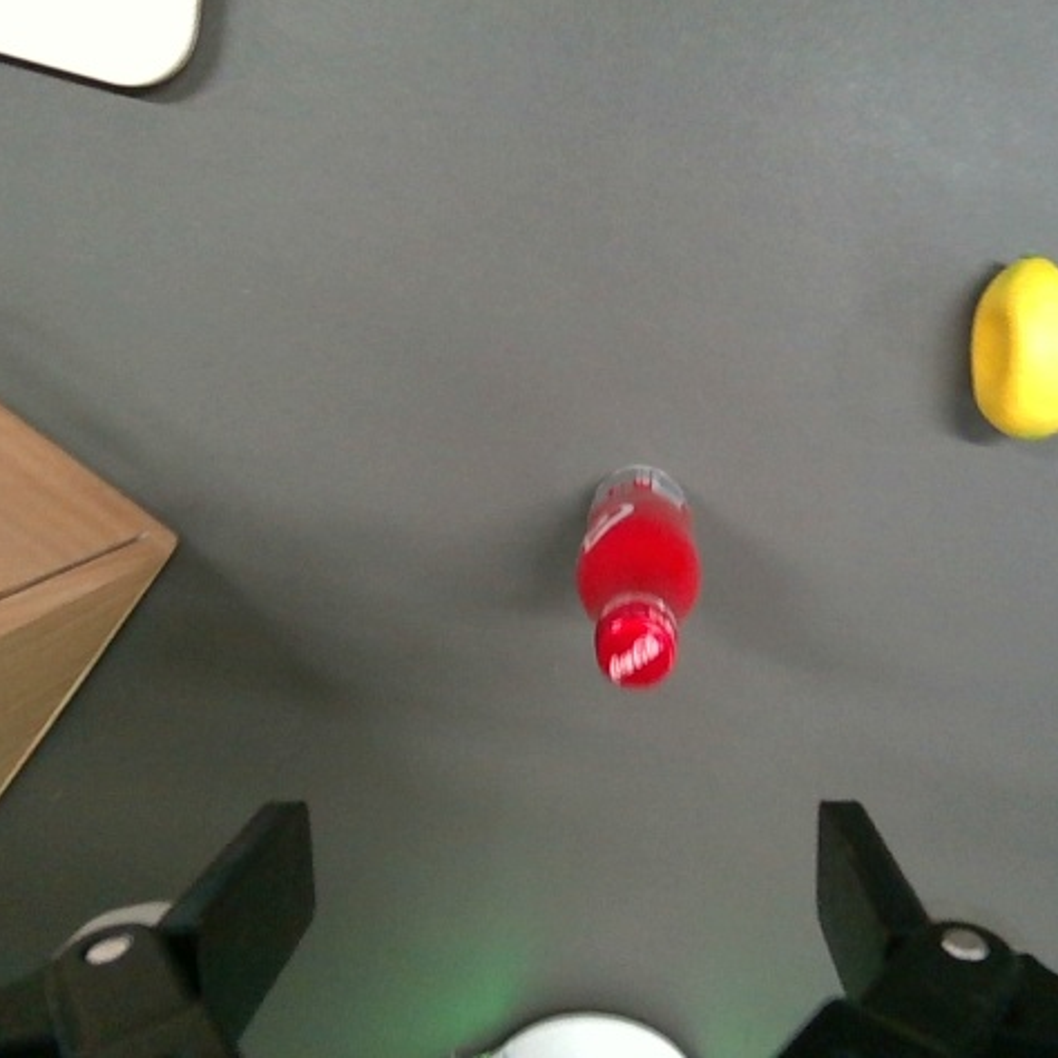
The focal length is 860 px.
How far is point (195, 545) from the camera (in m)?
0.473
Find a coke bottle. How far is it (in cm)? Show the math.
Pixel: (639, 572)
Edge pixels: (576, 576), (699, 576)
Size in pixels = 699 - 576 = 123 px
Physical size ≈ 4.9 cm
Distance from the camera = focal length × physical size / size in pixels = 860 × 4.9 / 123 = 34.3 cm
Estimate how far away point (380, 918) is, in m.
0.532
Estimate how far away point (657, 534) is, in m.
0.340
